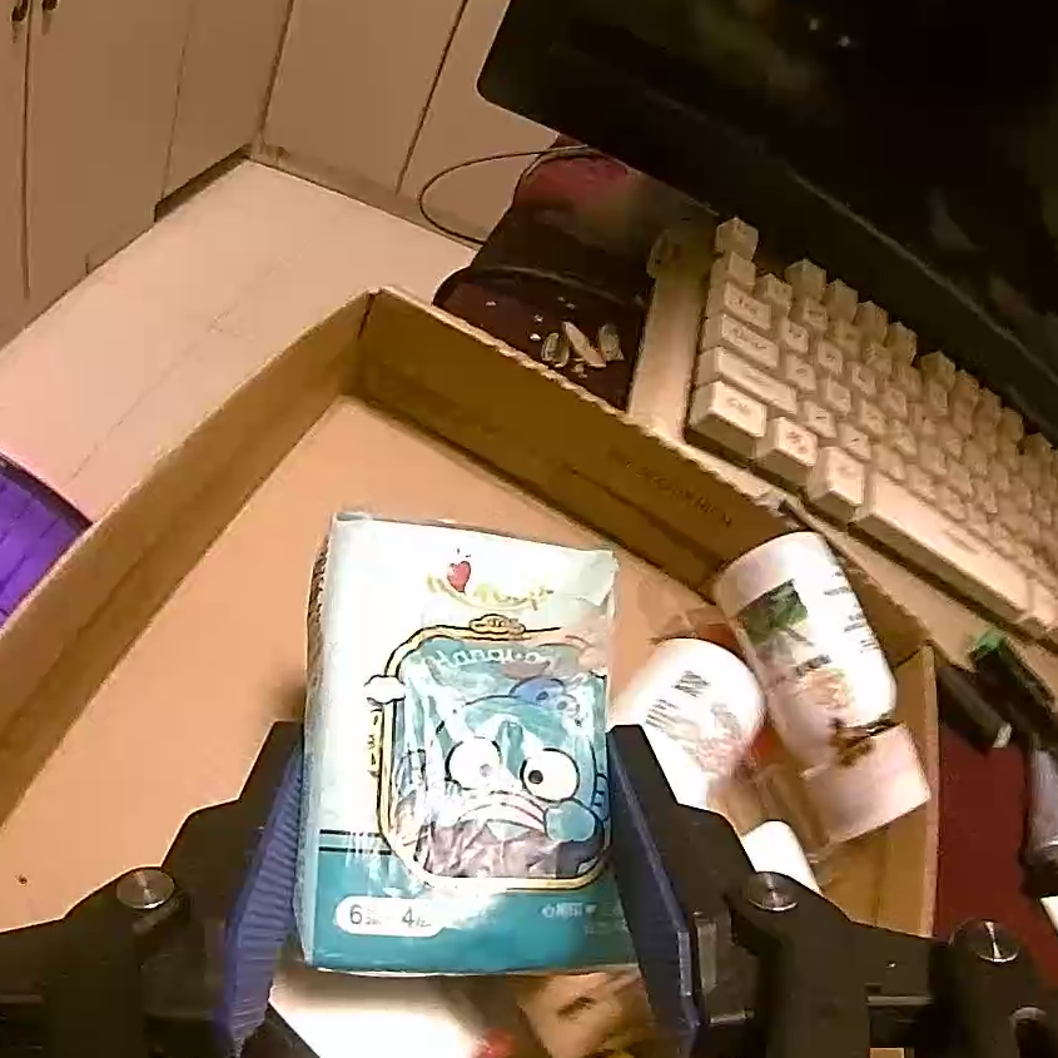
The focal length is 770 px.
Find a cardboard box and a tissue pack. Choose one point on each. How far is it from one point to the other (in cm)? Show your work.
Cardboard box: at (167, 523), depth ≈ 15.5 cm
Tissue pack: at (461, 736), depth ≈ 11.1 cm
Gap in the image plane ≈ 7.1 cm
Depth gap = 15.5 - 11.1 = 4.4 cm
Straight-line distance = √(gap in the image plane² + depth gap²) = √(7.1² + 4.4²) = 8.4 cm
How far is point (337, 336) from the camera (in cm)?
19.6
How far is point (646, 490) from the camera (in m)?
0.214
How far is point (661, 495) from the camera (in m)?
0.213
